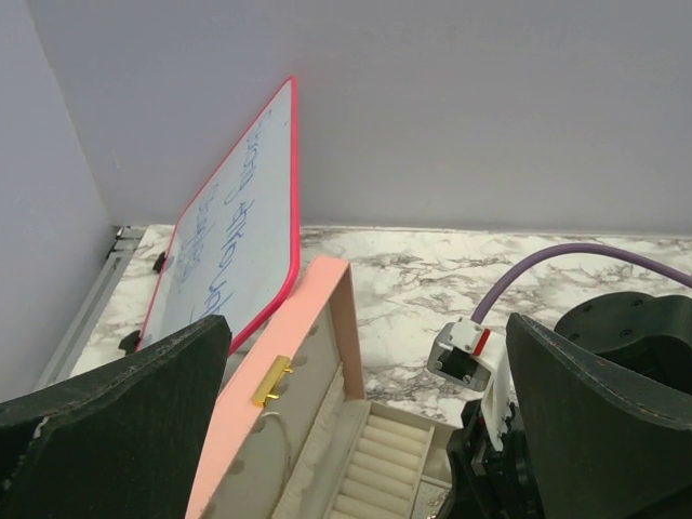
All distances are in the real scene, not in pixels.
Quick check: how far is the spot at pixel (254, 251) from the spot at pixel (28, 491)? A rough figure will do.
33 centimetres
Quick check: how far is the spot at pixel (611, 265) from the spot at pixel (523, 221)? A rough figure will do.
16 centimetres
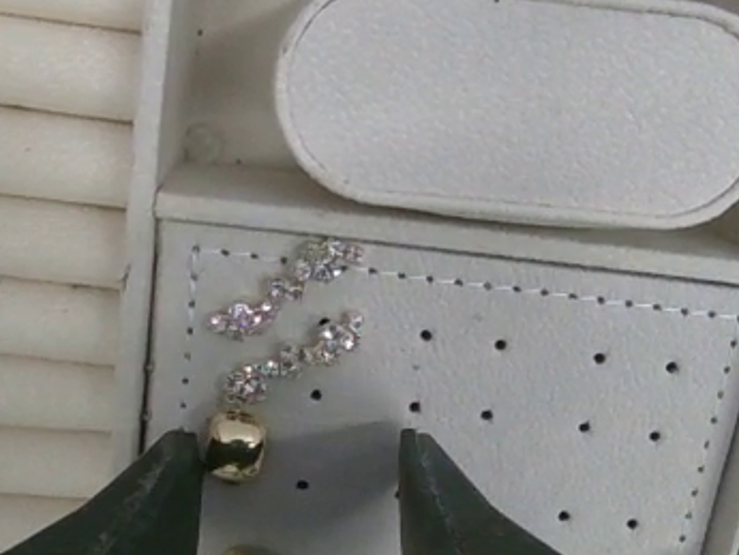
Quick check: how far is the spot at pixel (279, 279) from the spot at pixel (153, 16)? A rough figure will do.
4 centimetres
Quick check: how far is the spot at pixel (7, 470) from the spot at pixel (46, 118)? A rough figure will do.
6 centimetres
